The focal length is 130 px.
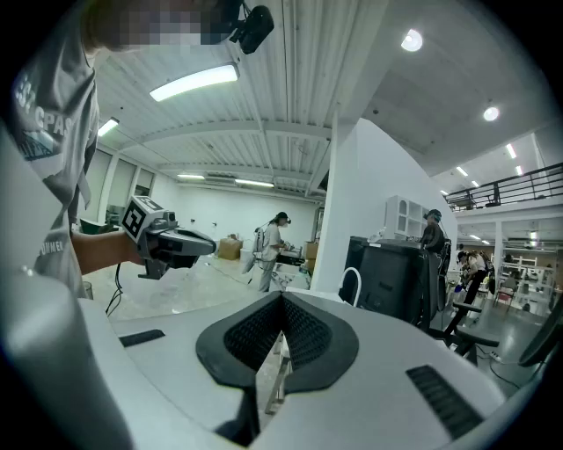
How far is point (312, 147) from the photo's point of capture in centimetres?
224.3

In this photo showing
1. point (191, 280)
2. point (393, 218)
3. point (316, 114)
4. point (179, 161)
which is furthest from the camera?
point (179, 161)

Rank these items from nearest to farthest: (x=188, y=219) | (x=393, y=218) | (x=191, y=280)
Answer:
1. (x=393, y=218)
2. (x=191, y=280)
3. (x=188, y=219)

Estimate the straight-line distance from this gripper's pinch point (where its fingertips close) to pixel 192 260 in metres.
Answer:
0.254

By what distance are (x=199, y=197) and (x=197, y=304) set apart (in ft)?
13.553

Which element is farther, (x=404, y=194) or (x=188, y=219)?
(x=188, y=219)

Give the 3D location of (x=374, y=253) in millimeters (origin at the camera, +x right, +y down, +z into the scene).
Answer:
(797, 244, 1011)

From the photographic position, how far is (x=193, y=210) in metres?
4.462

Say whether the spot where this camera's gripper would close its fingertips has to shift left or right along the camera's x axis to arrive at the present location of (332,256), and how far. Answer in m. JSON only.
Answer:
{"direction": "right", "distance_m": 0.463}

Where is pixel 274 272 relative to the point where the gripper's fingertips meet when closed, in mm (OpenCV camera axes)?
(-82, 484, 1376)

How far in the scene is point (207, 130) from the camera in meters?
1.765

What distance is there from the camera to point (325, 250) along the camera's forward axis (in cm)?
117.3

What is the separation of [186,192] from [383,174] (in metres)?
6.178

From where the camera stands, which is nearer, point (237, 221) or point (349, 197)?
point (349, 197)

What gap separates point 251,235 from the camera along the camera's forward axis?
4398 millimetres

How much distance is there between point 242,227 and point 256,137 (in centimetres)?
295.1

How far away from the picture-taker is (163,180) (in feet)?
12.160

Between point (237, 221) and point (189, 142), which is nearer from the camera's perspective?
point (189, 142)

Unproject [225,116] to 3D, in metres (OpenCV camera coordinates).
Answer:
(-0.903, -1.731, 1.658)

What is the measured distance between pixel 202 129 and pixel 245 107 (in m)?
0.881

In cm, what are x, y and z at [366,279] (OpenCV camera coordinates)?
(74.5, 47.8, 102.3)

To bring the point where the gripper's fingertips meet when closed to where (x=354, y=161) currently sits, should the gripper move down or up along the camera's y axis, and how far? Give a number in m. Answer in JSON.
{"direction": "up", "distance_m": 0.717}

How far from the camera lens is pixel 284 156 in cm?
274.1

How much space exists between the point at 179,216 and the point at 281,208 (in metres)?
4.021

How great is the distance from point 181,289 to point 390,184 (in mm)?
4222

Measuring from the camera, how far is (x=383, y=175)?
211.9cm

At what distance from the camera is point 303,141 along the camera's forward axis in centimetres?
211.2
